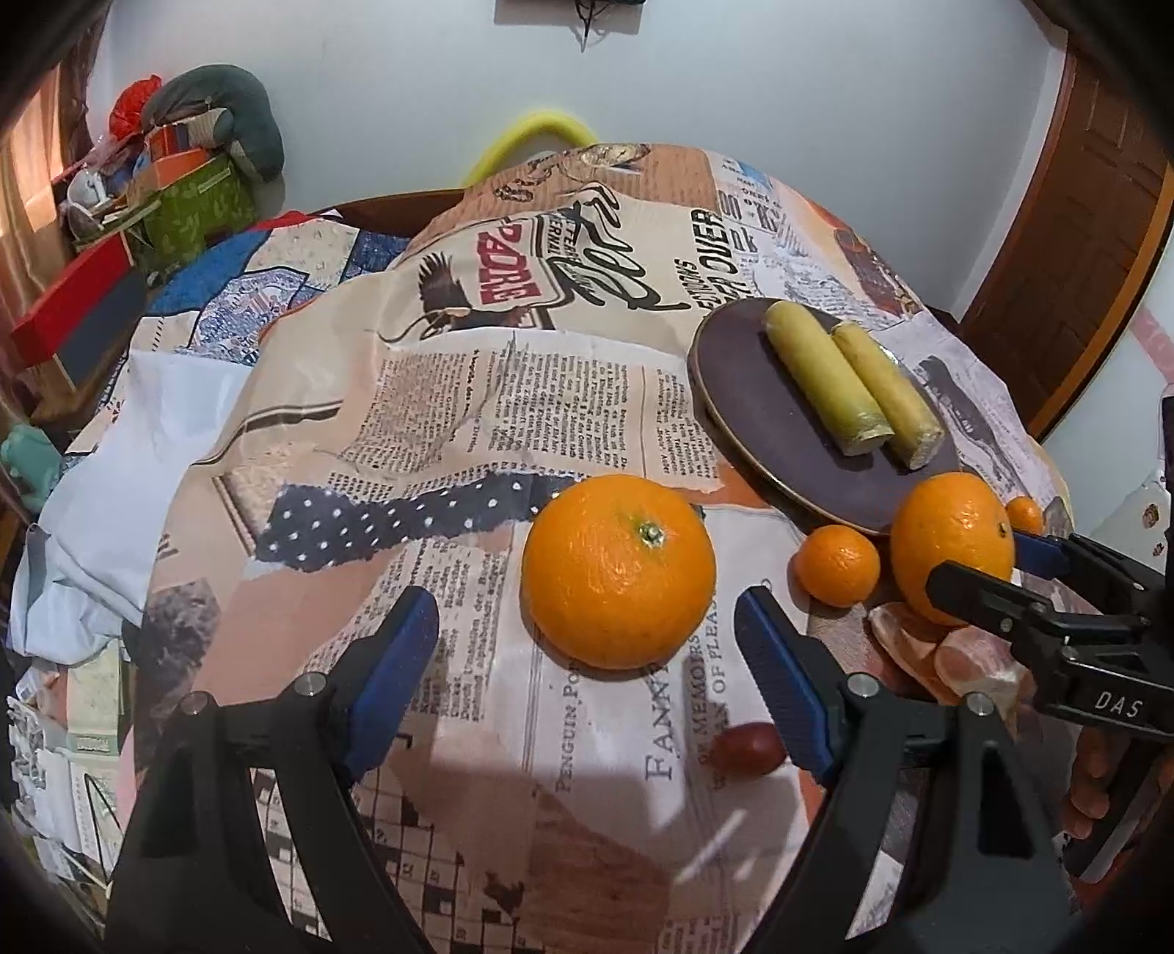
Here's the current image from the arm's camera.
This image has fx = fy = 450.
Q: Answer farther or closer: relative to the camera, which way must the round orange at (617,558) move to reach the dark round plate at (752,398)?
A: Farther.
Q: For a robot that picked up the newspaper-print cloth at (544,806), which way would it carry it to reach the dark round plate at (752,398), left or right in the frame?
A: Right.
Q: Is the round orange at (617,558) less than 3 cm wide from edge to edge? Answer yes or no.
A: No.
